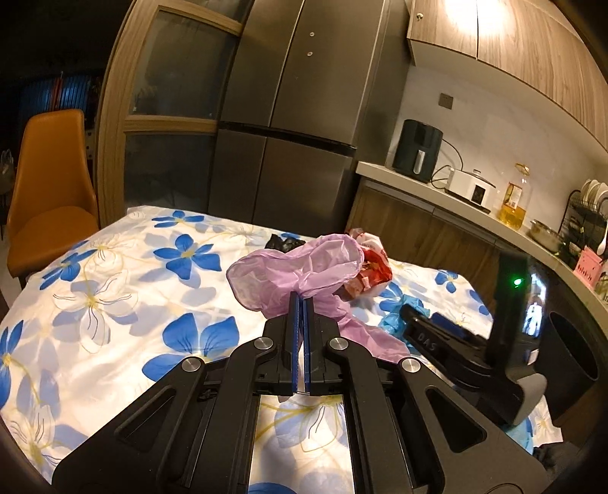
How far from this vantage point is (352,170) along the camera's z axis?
2.758 ft

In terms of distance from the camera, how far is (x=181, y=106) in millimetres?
868

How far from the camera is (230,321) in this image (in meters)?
0.22

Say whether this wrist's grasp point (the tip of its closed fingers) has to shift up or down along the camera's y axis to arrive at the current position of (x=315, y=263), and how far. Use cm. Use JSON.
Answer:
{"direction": "up", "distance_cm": 2.3}

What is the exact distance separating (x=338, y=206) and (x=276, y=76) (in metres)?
0.60

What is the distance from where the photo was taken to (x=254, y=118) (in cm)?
89.2

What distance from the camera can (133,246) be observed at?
0.27 meters

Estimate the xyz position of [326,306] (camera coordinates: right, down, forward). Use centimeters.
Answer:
(1.4, 3.6, 12.6)

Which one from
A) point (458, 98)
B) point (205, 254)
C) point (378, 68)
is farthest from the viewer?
point (458, 98)

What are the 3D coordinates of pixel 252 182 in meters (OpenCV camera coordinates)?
(-0.214, -0.261, 0.986)

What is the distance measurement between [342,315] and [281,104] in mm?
904

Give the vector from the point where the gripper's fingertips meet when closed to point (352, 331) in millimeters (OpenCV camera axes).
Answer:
(32, 22, 6)

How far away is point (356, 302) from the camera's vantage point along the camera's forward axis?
0.968ft

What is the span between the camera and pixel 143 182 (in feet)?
2.84

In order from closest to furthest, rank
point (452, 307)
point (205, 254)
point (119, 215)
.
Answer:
point (205, 254), point (452, 307), point (119, 215)

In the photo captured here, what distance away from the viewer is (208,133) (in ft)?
3.41

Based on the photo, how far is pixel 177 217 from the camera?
397mm

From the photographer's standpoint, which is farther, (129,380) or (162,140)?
(162,140)

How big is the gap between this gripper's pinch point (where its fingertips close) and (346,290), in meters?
0.19

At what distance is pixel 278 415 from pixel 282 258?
12.6cm

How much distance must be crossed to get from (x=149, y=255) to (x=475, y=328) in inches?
21.19

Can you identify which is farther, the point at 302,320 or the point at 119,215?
the point at 119,215

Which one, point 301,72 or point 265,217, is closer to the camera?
point 301,72

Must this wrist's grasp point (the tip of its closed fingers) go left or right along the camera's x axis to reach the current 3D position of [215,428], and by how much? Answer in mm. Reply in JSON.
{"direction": "left", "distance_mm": 21}

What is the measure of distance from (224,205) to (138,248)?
88.5 centimetres

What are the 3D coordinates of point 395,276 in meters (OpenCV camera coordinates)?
(0.177, 0.065, 0.410)

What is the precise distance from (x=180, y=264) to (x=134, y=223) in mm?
170
